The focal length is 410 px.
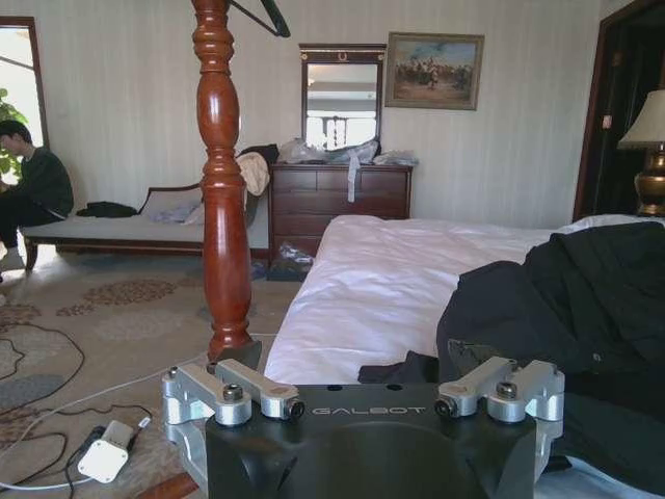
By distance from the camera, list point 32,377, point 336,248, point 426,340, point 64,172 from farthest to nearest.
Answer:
point 64,172 > point 32,377 > point 336,248 > point 426,340

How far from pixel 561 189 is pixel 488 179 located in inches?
26.74

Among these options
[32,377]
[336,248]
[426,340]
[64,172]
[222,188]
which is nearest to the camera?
[426,340]

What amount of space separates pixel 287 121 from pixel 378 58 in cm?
96.5

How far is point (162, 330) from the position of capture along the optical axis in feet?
7.17

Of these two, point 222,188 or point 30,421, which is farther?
point 30,421

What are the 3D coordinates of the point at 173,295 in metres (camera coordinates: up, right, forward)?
(-0.276, -1.088, 2.742)

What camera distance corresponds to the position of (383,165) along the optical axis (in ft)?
10.83

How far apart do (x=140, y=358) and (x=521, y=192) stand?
340.8 cm

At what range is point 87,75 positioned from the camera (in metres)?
3.72

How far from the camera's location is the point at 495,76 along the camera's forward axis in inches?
141.05

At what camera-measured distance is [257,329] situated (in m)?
2.25

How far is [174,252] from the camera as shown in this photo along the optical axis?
353.5cm

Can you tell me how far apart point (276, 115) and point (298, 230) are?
3.682ft

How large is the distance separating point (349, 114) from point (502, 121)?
1.37 m

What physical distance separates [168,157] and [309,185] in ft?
4.85

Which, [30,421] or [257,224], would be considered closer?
[30,421]

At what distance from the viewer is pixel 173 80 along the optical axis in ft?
12.13

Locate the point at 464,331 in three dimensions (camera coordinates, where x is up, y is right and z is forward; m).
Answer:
(-0.083, 0.141, 0.443)

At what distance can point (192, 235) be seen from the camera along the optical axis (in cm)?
317.7

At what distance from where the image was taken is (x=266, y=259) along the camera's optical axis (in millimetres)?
3966

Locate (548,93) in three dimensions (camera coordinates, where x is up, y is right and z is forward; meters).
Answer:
(1.430, 1.885, 3.594)

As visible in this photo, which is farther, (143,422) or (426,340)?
(143,422)
